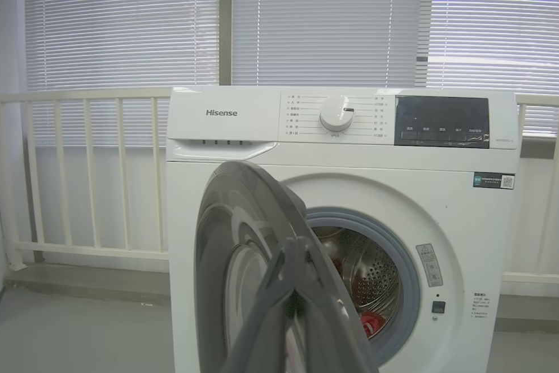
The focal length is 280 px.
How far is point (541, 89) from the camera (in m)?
1.089
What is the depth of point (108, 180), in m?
1.230
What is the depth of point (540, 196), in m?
1.231
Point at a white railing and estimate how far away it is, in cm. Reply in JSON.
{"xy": [126, 95], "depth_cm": 110.6}
